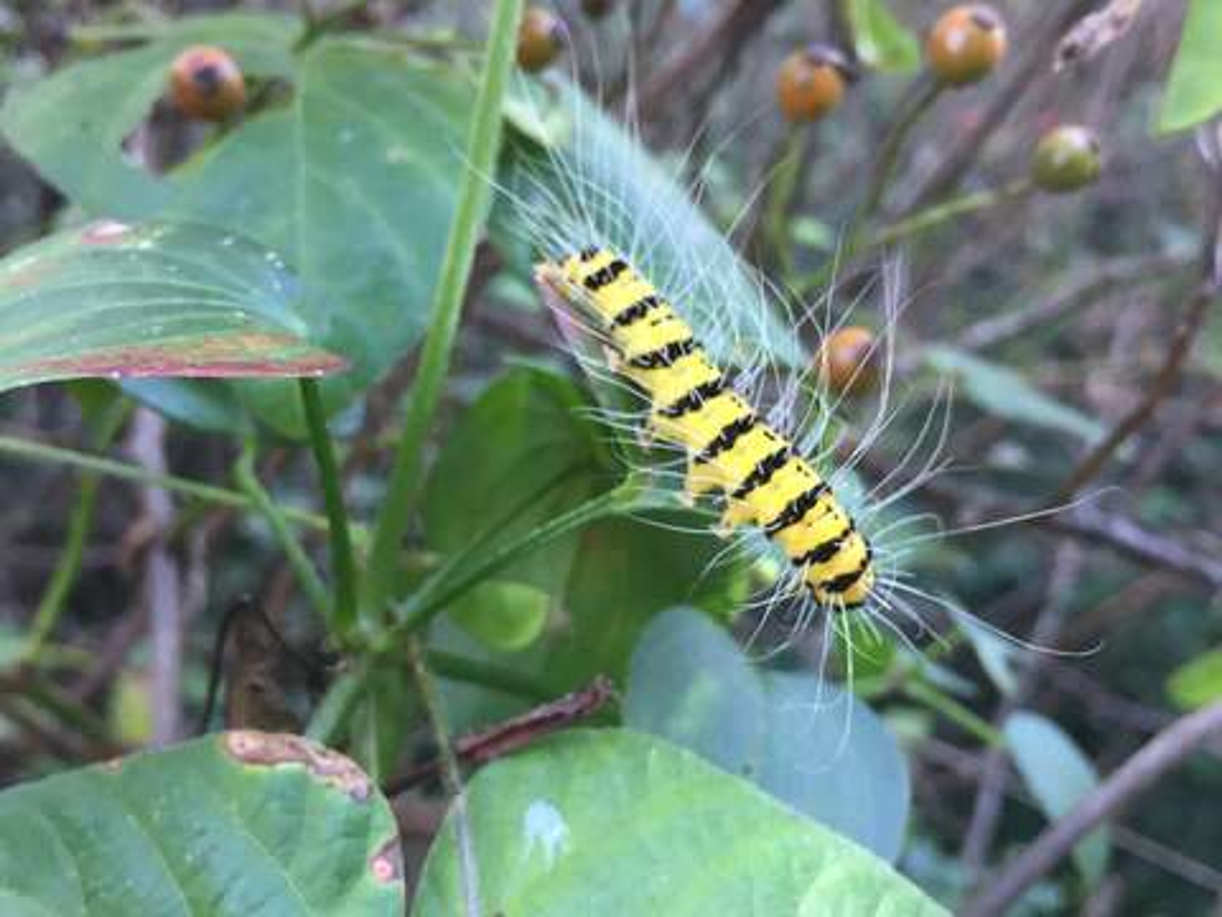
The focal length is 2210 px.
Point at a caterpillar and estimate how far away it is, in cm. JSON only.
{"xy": [726, 375], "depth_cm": 18.0}
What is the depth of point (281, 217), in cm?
18.0
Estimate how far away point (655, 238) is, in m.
0.192
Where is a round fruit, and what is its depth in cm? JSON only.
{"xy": [810, 82], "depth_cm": 21.0}
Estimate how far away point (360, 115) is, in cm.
19.0
